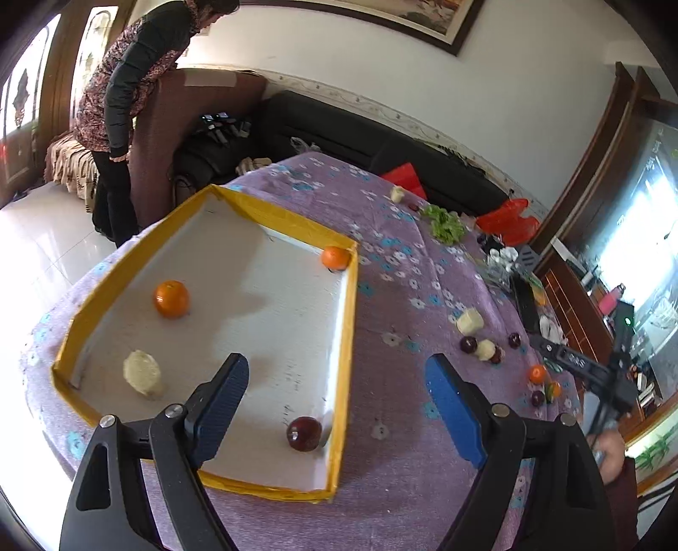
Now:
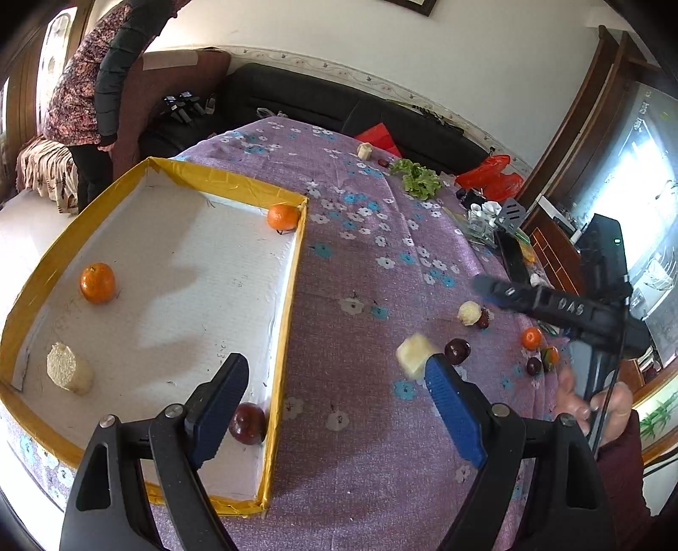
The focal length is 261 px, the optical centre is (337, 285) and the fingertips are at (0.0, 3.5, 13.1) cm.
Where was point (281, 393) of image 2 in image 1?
[347, 405]
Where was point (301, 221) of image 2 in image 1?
[353, 263]
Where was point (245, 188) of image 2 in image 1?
[302, 227]
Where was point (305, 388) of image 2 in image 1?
[355, 404]
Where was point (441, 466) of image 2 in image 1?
[457, 474]
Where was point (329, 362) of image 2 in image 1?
[374, 384]
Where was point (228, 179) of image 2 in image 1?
[287, 217]
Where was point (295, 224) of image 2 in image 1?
[345, 265]
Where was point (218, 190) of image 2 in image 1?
[276, 225]
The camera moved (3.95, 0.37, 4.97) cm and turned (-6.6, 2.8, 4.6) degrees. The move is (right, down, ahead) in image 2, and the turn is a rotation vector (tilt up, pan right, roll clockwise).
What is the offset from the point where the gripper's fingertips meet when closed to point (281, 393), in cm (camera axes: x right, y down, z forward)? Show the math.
In image 1: (347, 405)
Lens distortion: too large to triangulate
Depth by eye ≈ 14.7 cm
Right of the camera ≈ -3.4 cm
Down from the camera ≈ 6.6 cm
Offset = (right, down, depth) - fingertips = (-3.4, 6.6, 14.7) - (0.0, 3.5, 13.1) = (-3.4, 3.1, 1.6) cm
Between the fingers? no
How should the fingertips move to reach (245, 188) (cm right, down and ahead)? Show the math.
In image 1: (302, 227)
Lens distortion: too large to triangulate
Depth by eye ≈ 28.9 cm
Right of the camera ≈ -11.3 cm
Down from the camera ≈ -11.8 cm
Offset = (right, down, depth) - fingertips = (-11.3, -11.8, 28.9) - (0.0, 3.5, 13.1) = (-11.3, -15.3, 15.8) cm
Between the fingers? no
